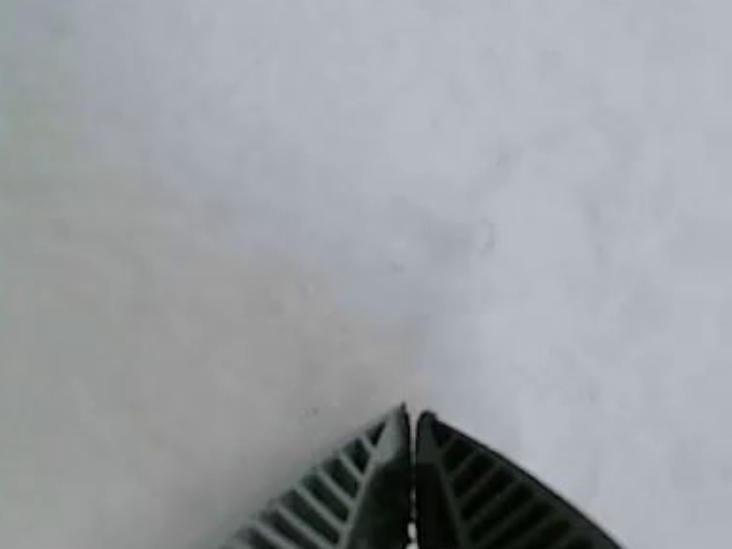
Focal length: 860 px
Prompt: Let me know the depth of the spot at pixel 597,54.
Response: approximately 12.9 cm

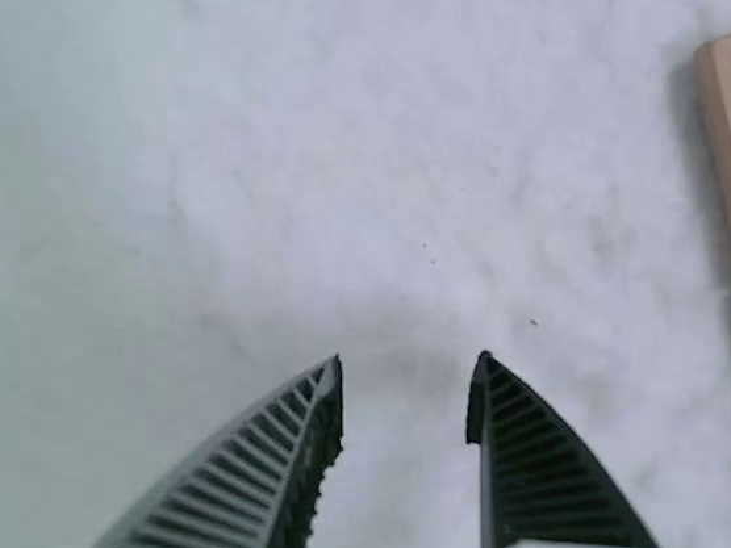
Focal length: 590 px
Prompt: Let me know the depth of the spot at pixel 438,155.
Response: approximately 13.6 cm

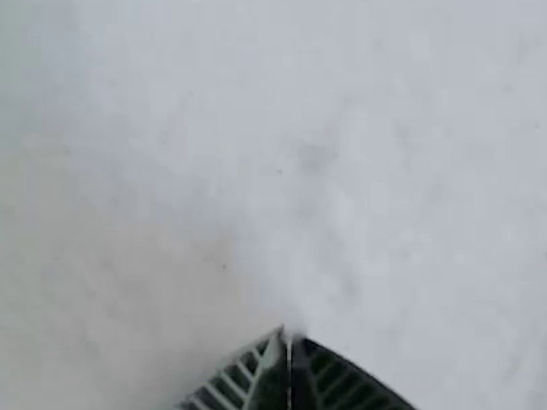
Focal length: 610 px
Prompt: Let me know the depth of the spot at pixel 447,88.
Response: approximately 15.6 cm

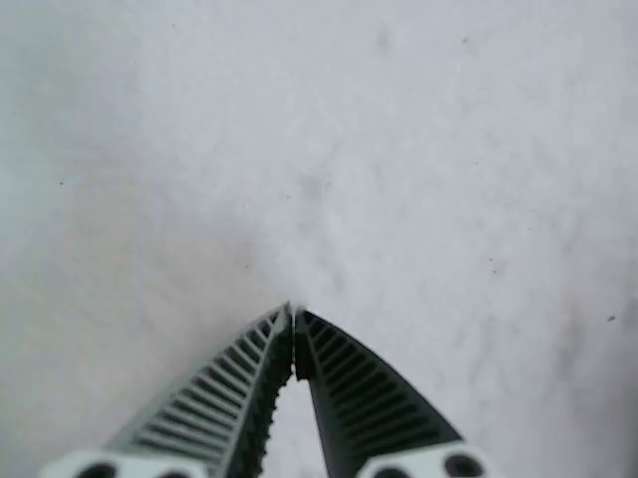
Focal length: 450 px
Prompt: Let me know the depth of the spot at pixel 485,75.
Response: approximately 15.8 cm

